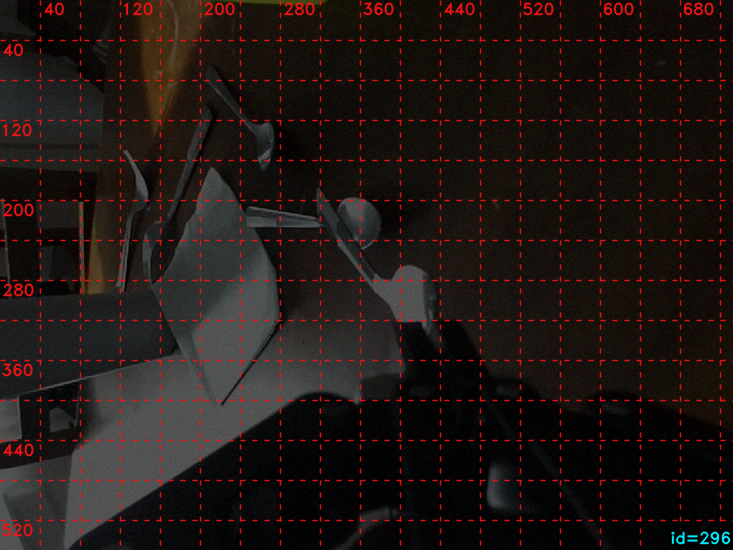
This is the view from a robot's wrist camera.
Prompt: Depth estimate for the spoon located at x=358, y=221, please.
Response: Approximately 410mm

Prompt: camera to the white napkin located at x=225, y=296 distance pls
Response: Approximately 542mm

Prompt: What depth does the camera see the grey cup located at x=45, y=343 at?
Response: Approximately 522mm

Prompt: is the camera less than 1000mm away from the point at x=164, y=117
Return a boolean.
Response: True

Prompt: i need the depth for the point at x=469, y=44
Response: Approximately 346mm

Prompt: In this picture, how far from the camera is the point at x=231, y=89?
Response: Approximately 505mm

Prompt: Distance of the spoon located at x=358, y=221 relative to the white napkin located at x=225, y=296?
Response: Approximately 183mm

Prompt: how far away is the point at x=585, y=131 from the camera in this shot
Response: Approximately 308mm

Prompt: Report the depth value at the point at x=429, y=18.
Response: Approximately 362mm

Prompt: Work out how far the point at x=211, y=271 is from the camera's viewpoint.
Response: Approximately 555mm

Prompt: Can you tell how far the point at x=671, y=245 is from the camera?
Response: Approximately 288mm

